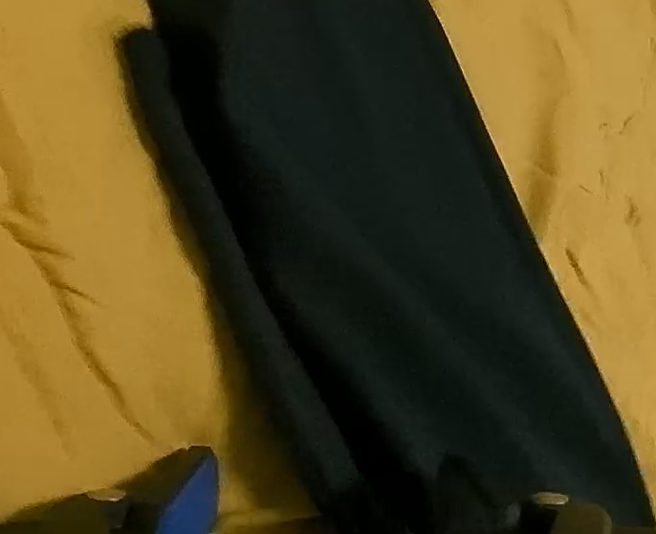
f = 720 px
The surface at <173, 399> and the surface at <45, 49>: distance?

7.3 centimetres

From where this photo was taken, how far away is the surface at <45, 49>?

12.9 centimetres

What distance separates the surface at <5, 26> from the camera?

12.3 centimetres

